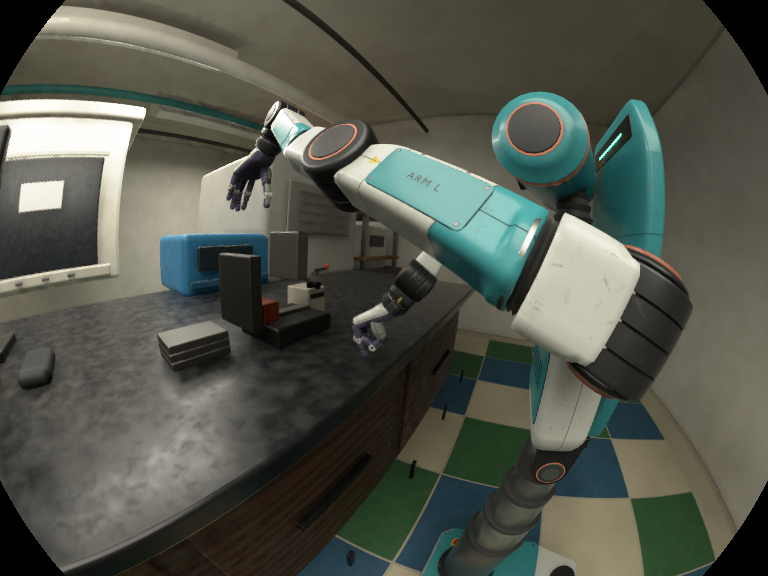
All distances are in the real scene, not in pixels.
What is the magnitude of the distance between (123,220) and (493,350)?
641.5 cm

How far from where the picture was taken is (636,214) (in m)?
0.19

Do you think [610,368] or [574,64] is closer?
[610,368]

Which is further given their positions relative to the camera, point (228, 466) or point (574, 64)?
point (574, 64)

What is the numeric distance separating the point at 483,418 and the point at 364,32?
3.42 m

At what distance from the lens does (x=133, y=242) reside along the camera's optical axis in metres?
3.18

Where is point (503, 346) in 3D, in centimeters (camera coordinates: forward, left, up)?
(299.3, -151.8, -74.3)

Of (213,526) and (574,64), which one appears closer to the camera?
(213,526)

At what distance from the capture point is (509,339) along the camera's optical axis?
10.661ft

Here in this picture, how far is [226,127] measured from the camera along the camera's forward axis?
116.47 inches

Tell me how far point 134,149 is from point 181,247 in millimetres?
4643

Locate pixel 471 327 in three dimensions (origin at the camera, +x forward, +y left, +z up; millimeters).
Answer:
(3536, -1253, -566)

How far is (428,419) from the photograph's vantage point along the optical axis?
1.63 meters

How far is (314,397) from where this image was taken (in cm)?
47.2

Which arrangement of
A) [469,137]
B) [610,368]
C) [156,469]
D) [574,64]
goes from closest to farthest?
[610,368]
[156,469]
[574,64]
[469,137]

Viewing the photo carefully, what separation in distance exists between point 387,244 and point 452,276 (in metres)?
1.12

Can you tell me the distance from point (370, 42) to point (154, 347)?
2864mm

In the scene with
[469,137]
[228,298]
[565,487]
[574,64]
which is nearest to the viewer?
[228,298]

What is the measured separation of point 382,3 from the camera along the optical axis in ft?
3.81

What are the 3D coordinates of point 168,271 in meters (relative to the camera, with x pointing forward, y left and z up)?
(1.196, 1.316, 0.101)

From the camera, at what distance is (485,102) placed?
103.62 inches

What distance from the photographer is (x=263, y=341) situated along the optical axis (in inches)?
27.45

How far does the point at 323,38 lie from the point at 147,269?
4.90 meters
